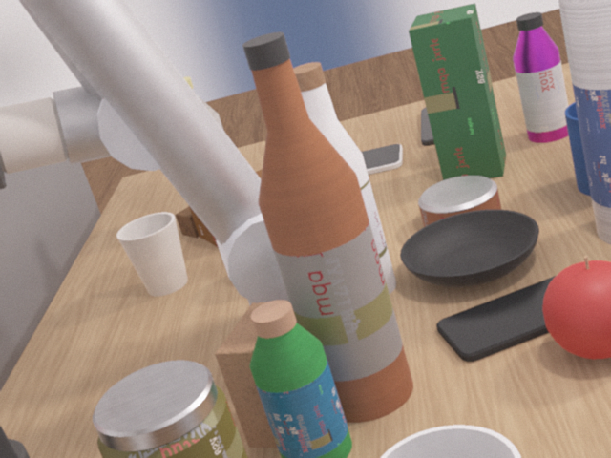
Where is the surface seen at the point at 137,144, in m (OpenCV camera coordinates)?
(-0.134, -0.067, 0.752)

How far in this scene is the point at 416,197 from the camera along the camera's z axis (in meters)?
1.108

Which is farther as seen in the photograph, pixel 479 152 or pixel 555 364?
pixel 479 152

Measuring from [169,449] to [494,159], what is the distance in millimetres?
635

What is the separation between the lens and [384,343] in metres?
0.718

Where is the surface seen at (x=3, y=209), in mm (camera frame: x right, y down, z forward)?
(-383, -25, 1193)

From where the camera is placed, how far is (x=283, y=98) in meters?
0.654

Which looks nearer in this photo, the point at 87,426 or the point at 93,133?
the point at 93,133

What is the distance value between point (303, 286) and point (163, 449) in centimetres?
17.7

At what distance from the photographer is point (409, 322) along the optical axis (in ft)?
2.796

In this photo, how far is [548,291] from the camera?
0.723 metres

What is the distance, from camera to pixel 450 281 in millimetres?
849

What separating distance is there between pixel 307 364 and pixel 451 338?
179 millimetres

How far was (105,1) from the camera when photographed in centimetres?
69.9

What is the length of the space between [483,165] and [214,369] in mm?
417

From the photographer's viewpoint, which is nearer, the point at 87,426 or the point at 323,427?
the point at 323,427

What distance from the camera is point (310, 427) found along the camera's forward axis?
677mm
